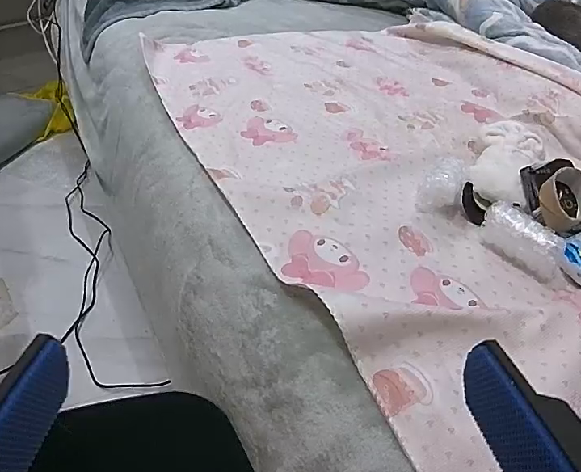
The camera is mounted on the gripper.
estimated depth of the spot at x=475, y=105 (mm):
577
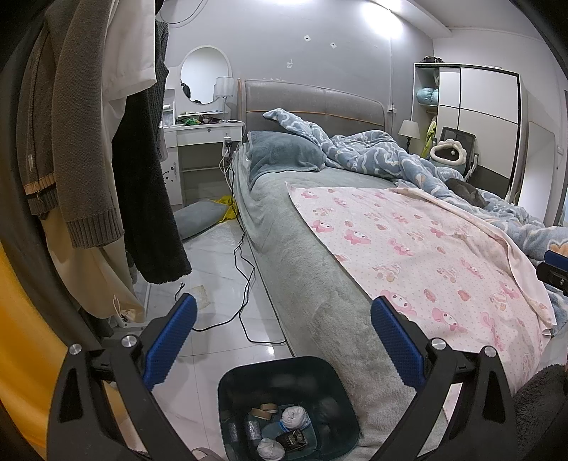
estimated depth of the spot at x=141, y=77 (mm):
267
